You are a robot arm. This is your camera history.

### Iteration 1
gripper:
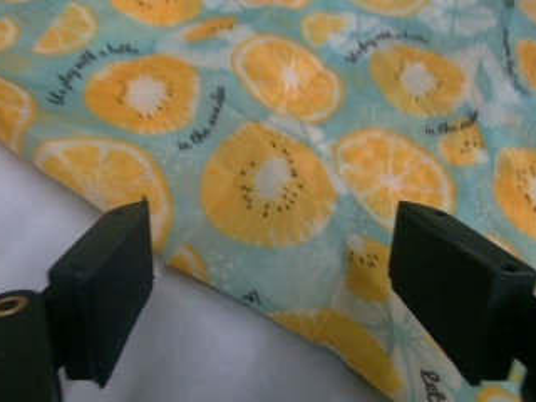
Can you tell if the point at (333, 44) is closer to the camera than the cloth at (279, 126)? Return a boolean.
false

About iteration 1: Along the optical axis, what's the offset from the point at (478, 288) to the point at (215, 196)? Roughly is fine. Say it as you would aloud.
fifty millimetres

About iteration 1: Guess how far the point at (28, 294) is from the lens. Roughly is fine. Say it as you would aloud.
fifty-nine millimetres


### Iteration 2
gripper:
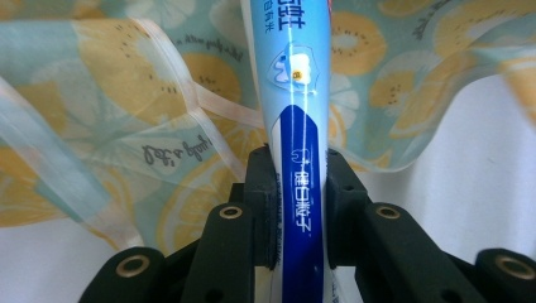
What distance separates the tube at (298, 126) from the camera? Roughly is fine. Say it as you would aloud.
seventy-eight millimetres

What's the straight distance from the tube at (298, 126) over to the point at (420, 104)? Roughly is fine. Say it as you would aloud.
one hundred six millimetres

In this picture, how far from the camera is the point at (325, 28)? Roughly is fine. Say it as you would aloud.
eighty millimetres

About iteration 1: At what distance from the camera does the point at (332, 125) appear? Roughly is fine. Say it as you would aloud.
one hundred fifty-eight millimetres

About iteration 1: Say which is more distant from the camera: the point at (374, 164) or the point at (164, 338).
the point at (374, 164)


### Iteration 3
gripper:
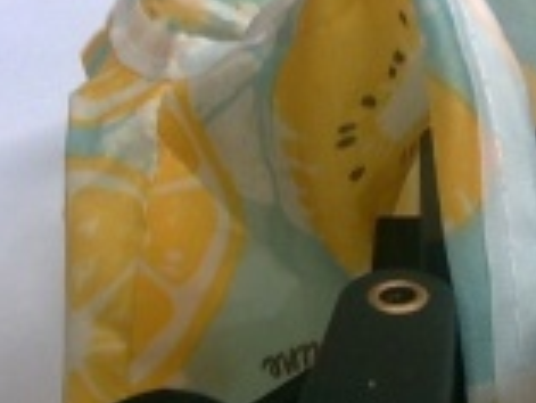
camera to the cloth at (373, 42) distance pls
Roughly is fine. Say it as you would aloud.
one hundred twenty millimetres

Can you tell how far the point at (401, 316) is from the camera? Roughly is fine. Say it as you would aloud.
seventy millimetres

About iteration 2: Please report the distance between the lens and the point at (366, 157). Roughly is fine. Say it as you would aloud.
one hundred forty-three millimetres

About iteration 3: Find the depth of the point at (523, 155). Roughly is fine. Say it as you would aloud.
eighty-five millimetres

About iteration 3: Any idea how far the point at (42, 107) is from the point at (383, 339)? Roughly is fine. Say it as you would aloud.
two hundred twenty-one millimetres

